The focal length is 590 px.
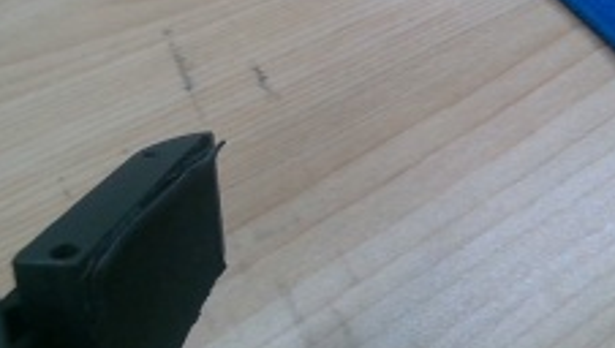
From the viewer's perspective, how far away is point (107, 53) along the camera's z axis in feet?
0.665

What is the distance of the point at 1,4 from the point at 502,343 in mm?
206

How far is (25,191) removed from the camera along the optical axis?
18.1 cm

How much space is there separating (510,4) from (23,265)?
0.523ft

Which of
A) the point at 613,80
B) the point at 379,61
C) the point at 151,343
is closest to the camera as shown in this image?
the point at 151,343

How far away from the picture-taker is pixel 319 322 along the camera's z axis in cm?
14.4

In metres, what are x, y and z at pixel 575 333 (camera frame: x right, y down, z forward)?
(0.061, 0.036, 0.130)

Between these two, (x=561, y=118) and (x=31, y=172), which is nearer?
(x=561, y=118)

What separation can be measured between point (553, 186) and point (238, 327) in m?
0.087

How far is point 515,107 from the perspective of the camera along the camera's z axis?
0.161 metres

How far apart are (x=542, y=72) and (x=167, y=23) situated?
0.124m

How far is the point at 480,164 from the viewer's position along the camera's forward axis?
15.5 cm

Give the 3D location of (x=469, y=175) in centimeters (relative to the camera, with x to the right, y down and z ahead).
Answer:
(4.4, 0.0, 15.4)

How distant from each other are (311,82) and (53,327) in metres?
0.122

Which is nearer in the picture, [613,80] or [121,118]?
[613,80]

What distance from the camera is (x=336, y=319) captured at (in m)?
0.144

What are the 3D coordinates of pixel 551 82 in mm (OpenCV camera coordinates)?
(71, -26, 162)

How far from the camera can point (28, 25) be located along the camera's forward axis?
21.7 centimetres

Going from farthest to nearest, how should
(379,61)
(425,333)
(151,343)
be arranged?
(379,61) → (425,333) → (151,343)

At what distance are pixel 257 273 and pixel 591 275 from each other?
8.2cm

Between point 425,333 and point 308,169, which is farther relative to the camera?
point 308,169

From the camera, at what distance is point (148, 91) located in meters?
0.191

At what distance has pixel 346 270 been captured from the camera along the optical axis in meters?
0.149
